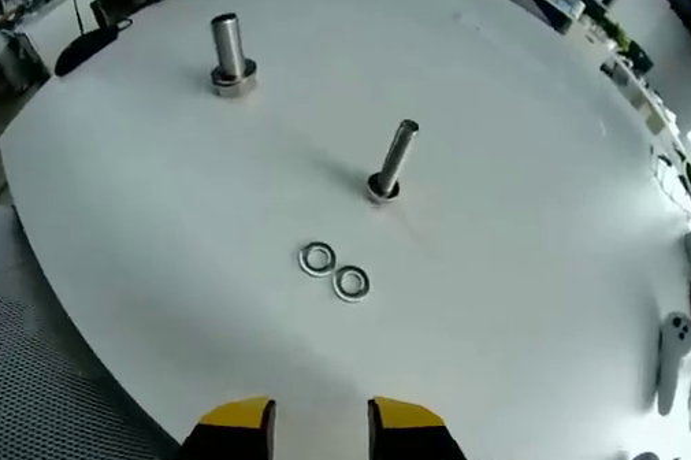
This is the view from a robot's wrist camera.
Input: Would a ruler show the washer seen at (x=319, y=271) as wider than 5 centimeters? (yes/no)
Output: no
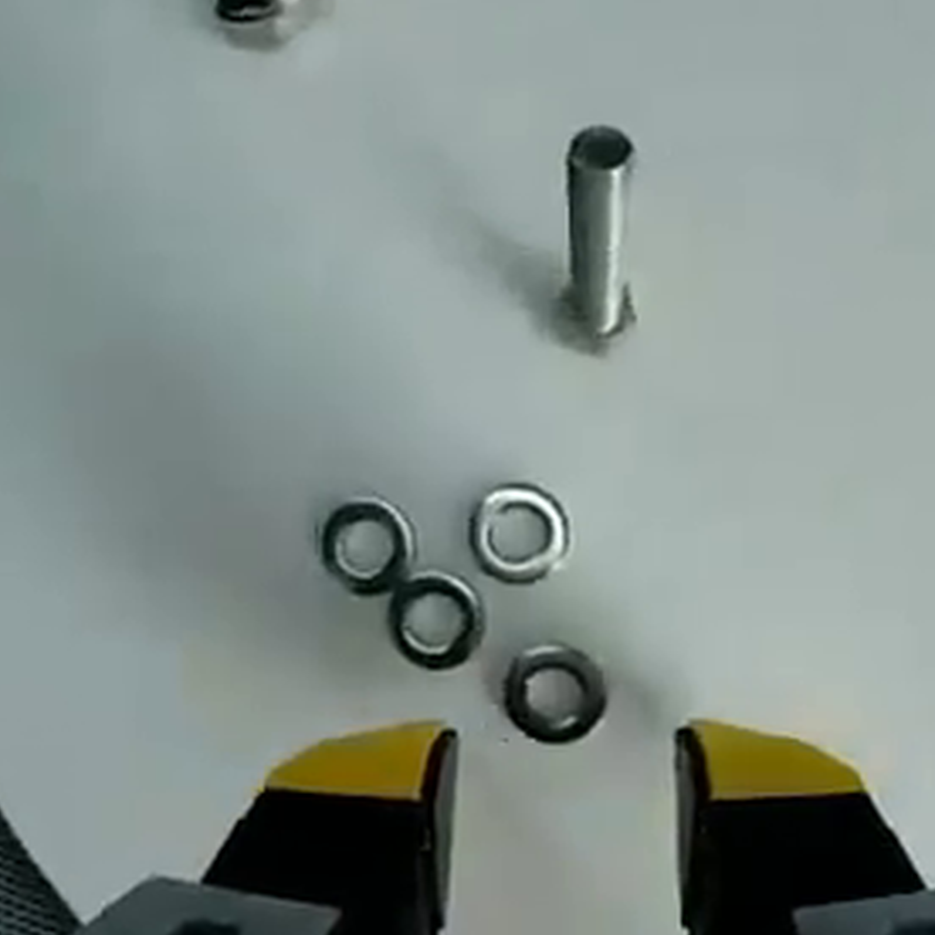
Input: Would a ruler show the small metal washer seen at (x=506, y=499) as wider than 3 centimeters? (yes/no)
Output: no
